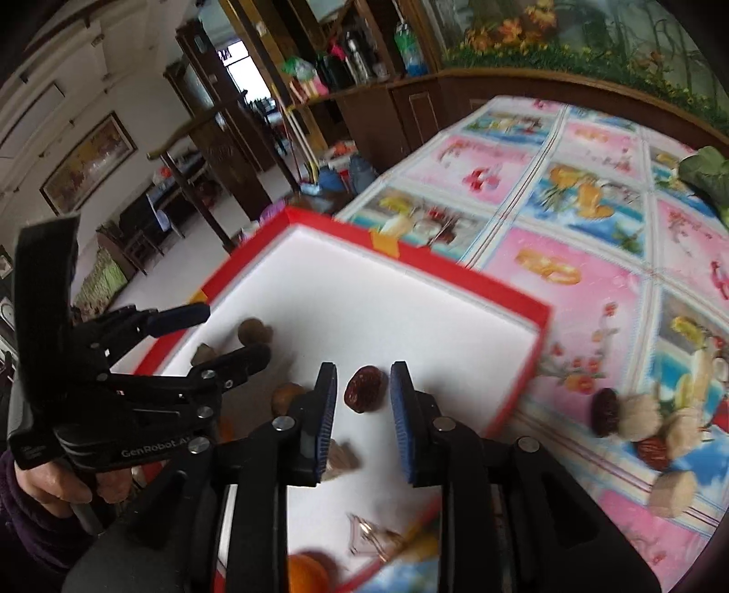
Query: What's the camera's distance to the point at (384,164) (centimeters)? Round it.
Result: 153 cm
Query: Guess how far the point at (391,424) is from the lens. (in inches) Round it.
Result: 6 in
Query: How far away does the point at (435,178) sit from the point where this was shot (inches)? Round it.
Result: 11 in
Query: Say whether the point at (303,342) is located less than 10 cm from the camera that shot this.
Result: no
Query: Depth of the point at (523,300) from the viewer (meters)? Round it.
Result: 0.14 m
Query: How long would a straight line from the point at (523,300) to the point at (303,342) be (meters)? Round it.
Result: 0.15 m
